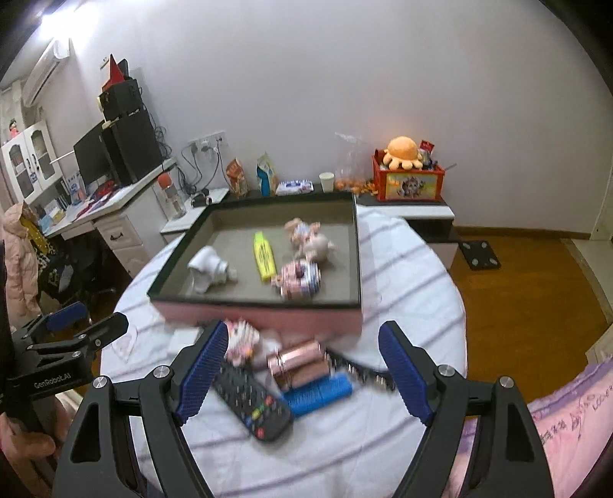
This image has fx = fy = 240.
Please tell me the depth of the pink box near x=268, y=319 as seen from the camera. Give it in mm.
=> Estimated at 253 millimetres.
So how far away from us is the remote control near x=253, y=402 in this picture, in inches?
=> Approximately 7.5 inches.
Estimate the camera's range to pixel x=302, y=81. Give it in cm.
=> 87.4 centimetres from the camera.
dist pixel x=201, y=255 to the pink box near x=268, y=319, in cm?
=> 14.7 centimetres or so.
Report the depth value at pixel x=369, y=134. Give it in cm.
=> Somewhere near 102.2 centimetres.
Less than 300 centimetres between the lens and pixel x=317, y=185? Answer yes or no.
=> Yes.
